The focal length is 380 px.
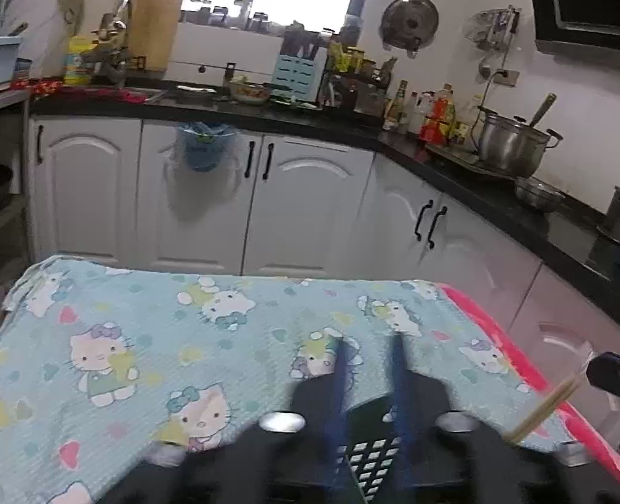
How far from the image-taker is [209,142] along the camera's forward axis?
1087mm

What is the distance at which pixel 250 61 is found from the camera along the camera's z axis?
61.79 inches

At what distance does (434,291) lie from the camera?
28.00 inches

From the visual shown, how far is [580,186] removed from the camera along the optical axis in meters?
1.06

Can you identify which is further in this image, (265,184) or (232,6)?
(232,6)

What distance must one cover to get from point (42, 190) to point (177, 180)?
0.51 metres

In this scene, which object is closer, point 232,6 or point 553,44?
point 553,44

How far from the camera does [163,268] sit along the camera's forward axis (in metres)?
1.36

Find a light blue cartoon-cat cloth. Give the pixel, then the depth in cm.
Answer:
(115, 361), 39.5 cm

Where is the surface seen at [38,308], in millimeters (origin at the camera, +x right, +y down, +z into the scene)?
(-376, 72, 422)

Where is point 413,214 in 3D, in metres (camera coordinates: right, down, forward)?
(0.307, -0.113, 1.112)

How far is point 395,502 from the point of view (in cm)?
24.4

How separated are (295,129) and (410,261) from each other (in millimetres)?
576

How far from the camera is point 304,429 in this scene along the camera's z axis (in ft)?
0.25

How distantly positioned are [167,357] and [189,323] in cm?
7.2

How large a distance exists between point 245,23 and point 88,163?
970mm

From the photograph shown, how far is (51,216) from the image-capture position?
1131 millimetres

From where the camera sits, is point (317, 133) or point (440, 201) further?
point (317, 133)

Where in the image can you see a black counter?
[550, 231]
